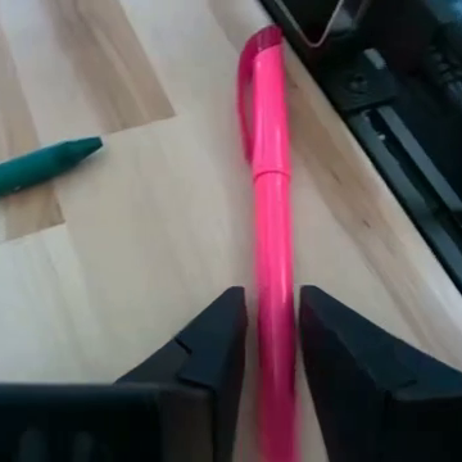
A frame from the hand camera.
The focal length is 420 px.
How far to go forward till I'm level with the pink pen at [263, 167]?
About 5 mm along the axis.
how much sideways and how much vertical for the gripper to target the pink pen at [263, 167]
Shift it 3 mm left and 36 mm up.
